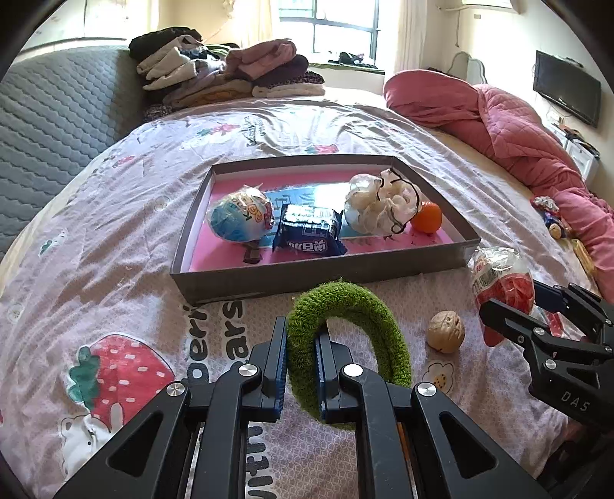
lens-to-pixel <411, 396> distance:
6.7 cm
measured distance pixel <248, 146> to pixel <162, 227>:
27.1 cm
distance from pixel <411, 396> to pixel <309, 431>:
8.8 cm
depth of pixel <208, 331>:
16.8 cm
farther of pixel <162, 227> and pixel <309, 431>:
pixel <162, 227>
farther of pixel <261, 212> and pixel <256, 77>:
pixel <256, 77>
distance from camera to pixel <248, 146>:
43.4 cm
